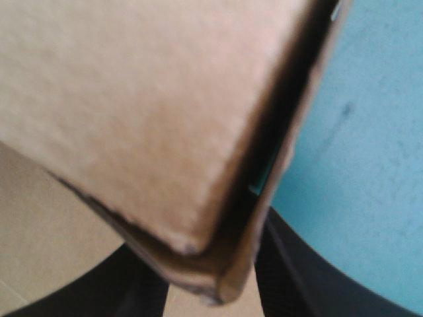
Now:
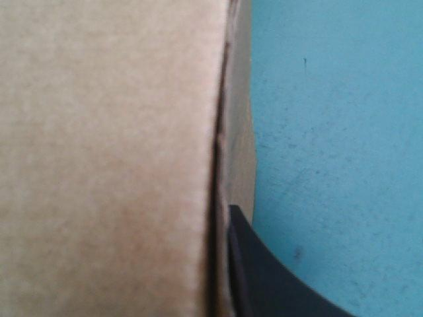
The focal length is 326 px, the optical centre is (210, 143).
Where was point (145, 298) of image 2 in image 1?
on the gripper
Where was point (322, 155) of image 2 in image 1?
[382, 28]
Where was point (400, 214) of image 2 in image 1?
out of view
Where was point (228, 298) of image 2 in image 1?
on the gripper
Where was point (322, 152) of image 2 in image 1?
[382, 26]
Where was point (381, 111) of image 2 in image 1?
out of view
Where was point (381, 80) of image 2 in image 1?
out of view
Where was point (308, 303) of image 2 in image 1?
on the gripper
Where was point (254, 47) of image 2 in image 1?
out of view
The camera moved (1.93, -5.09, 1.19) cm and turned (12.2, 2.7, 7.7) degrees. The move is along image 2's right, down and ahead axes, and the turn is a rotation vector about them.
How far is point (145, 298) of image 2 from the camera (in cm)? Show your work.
In image 1: it moves with the camera, so can't triangulate
Estimated depth ≈ 6.4 cm
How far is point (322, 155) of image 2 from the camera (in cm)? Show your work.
In image 1: (382, 28)
Lens distortion: small
Without the rotation = (382, 28) rotated by (-12.2, -2.7, -7.7) degrees = (343, 84)
Parallax in y = 84 - 155 = -71 px
Pixels from centre = 84 - 143 = -59 px
Depth = (focal length × move down - pixels from centre × move ahead) / parallax = (326 × (-5.09) - (-59) × 1.19) / (-71) = (-1659.34 - (-70.21)) / (-71) = -1589.13 / (-71) = 22.4 cm
